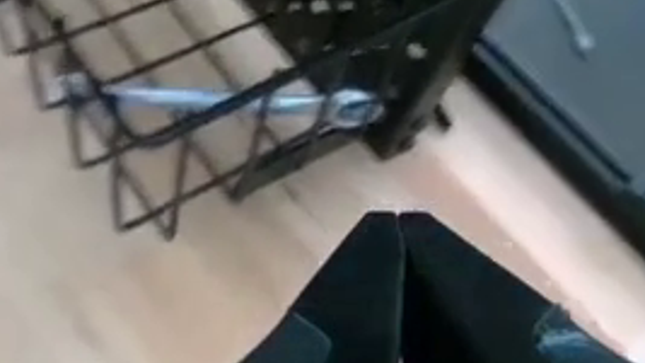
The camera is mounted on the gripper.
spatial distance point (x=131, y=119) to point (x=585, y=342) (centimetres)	30
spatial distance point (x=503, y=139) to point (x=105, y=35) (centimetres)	21
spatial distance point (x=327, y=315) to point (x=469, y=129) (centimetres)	34
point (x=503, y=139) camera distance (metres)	0.41
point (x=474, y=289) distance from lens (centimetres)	8
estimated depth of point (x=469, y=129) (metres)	0.40
